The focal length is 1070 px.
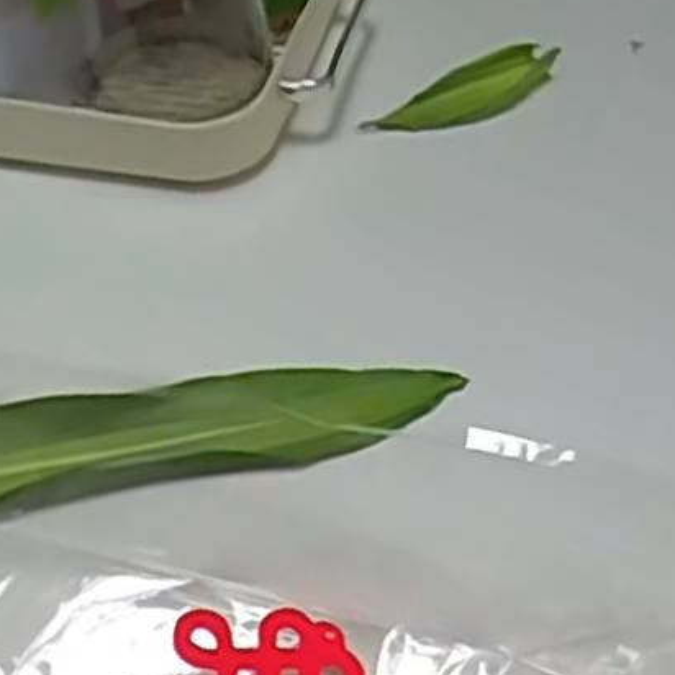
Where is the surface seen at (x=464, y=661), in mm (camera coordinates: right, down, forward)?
(47, 119, 384)

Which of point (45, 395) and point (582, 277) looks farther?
point (582, 277)

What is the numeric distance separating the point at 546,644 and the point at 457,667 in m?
0.034

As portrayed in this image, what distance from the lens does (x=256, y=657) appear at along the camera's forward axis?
37.5 centimetres

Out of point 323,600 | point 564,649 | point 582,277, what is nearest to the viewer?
point 564,649

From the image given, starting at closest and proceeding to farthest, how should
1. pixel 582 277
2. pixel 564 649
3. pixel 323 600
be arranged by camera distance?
pixel 564 649 < pixel 323 600 < pixel 582 277

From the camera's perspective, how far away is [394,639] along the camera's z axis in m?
0.388

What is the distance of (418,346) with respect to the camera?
2.700 ft

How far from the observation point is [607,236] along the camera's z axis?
28.66 inches

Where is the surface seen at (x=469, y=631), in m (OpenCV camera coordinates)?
(0.050, 0.110, 0.393)

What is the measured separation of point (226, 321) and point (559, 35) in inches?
14.93

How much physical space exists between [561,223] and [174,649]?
1.461 feet

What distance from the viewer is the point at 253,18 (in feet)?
1.839

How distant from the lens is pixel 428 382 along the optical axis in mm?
473

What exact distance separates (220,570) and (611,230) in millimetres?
422

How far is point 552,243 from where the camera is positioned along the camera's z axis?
73.7 centimetres

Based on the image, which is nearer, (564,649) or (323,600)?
(564,649)

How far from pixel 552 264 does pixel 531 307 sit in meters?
0.050

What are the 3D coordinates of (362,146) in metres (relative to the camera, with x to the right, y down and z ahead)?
(0.015, -0.107, 0.609)

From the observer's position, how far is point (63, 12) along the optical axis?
1.749ft

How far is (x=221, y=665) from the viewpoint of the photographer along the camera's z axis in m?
0.372

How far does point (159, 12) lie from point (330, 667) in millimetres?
388
